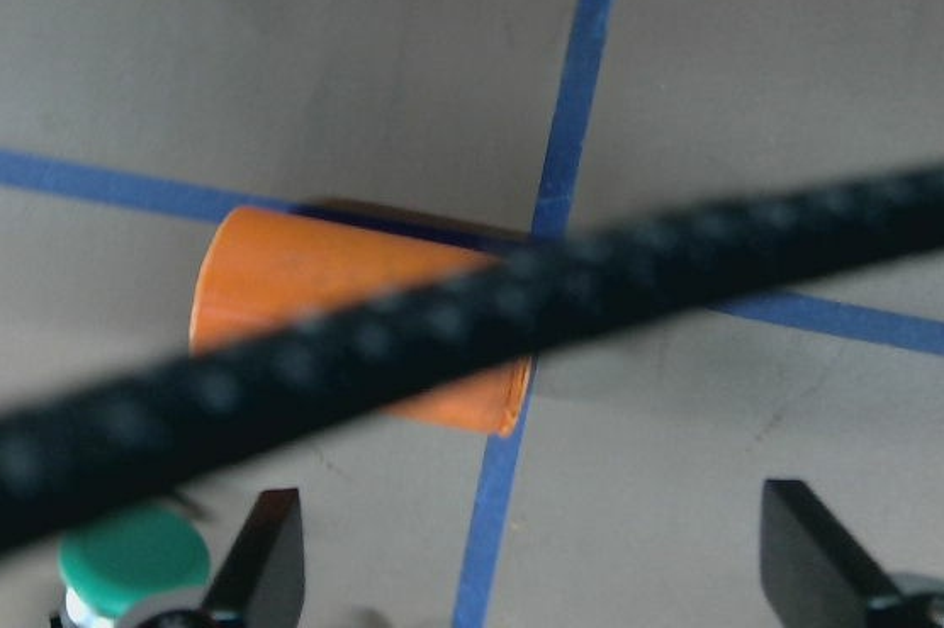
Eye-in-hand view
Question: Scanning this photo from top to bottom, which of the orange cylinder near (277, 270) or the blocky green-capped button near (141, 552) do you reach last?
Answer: the blocky green-capped button

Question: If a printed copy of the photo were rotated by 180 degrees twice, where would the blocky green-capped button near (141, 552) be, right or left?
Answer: left

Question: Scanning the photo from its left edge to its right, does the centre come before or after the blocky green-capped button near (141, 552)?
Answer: after

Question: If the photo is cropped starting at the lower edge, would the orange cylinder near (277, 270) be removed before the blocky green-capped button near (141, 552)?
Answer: no

